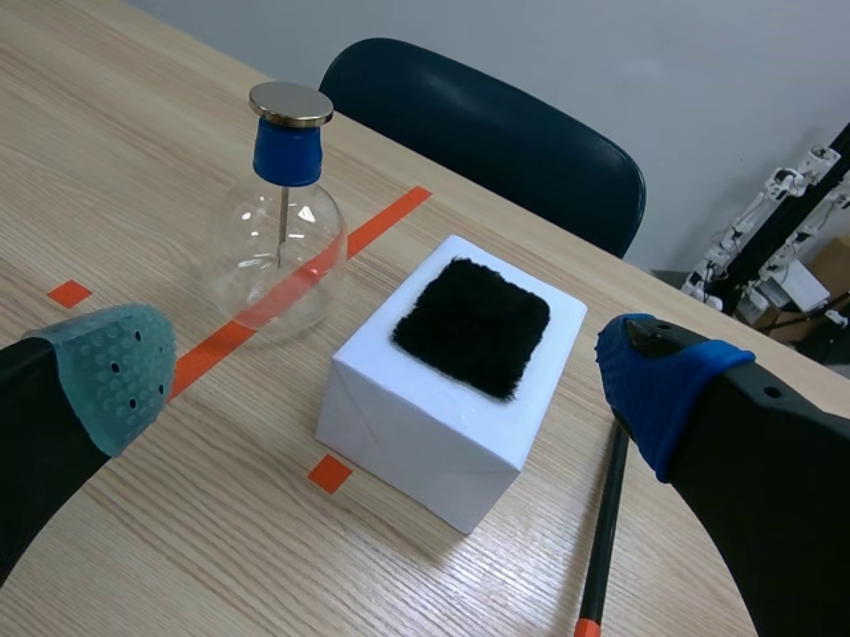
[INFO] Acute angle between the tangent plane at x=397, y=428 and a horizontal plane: 88 degrees
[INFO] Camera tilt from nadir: 47 degrees
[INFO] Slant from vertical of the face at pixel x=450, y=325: 84 degrees
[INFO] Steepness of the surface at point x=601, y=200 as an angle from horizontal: 55 degrees
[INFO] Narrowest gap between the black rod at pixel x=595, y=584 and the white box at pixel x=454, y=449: 6.1 centimeters
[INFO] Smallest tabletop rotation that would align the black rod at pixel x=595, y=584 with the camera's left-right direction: 64 degrees
